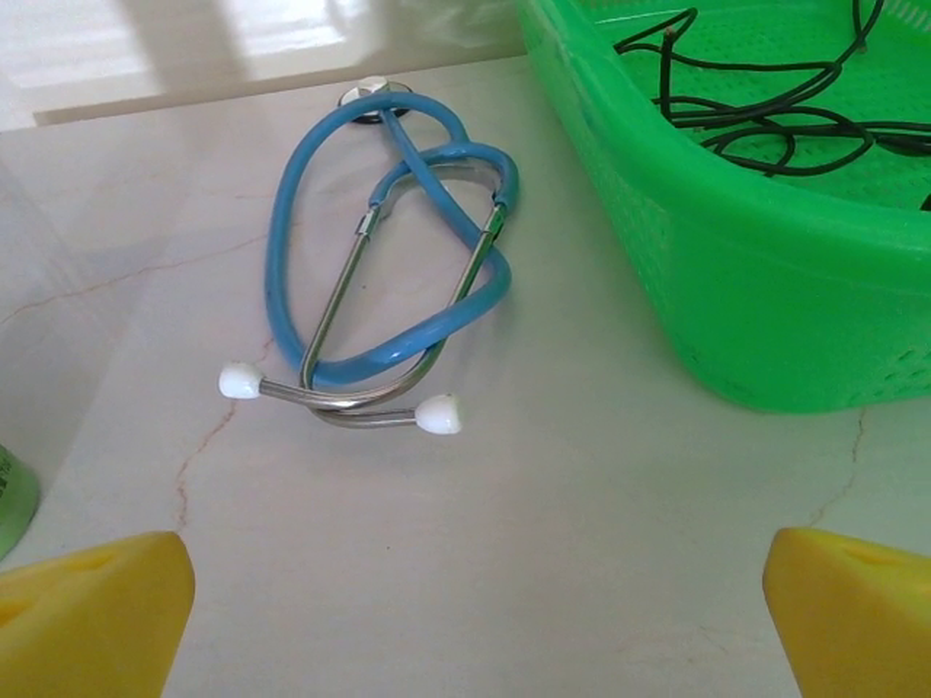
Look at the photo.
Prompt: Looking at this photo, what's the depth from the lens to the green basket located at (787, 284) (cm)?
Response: 11.9cm.

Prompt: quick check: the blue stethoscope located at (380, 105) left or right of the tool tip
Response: Left.

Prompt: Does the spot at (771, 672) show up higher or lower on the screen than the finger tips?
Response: Lower.

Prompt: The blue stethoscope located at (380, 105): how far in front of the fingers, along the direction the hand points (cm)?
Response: 26.2cm.

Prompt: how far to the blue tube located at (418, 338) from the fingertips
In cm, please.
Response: 9.7cm.

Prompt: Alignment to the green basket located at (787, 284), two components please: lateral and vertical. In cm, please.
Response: Right by 6.6cm / up by 3.2cm.

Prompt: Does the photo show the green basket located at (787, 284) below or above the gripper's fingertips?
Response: Above.

